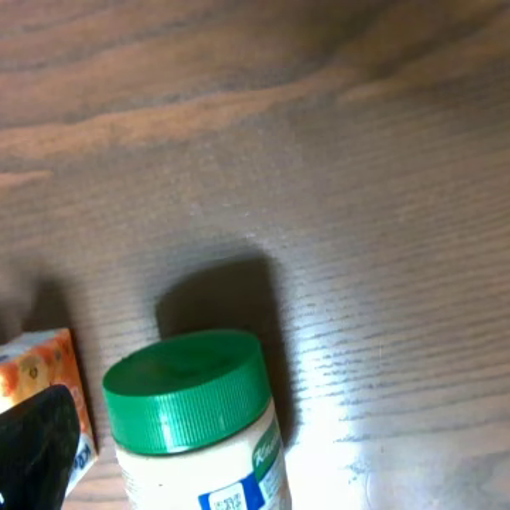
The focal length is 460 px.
[INFO] the green-lidded jar at (190, 404) ahead of fingertips along the tool axis: 5 centimeters
[INFO] L/R offset from the fingertips to the green-lidded jar at (190, 404): 4 centimeters to the left
